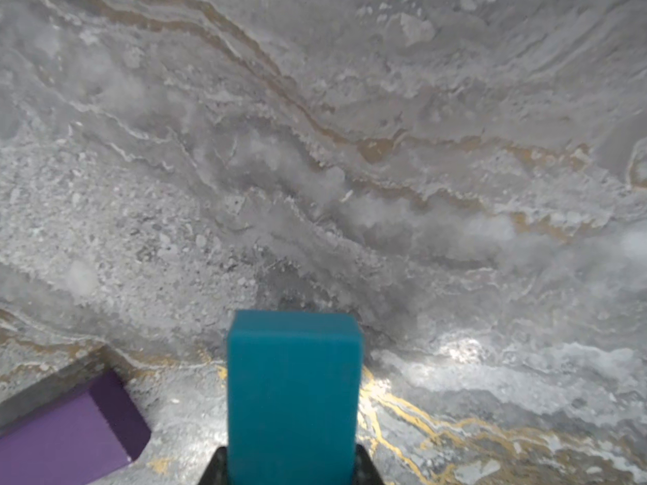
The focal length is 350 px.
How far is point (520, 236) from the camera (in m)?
0.116
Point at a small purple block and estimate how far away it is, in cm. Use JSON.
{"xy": [82, 435], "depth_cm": 12.3}
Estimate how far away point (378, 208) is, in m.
0.117
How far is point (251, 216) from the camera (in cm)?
12.0
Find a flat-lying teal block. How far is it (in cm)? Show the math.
Location: (293, 354)
Endpoints: (228, 437), (354, 441)
Size in the image = √((354 - 228)² + (441 - 437)²) = 126 px
Physical size ≈ 2.9 cm
Distance from the camera = focal length × physical size / size in the image = 350 × 2.9 / 126 = 8.1 cm
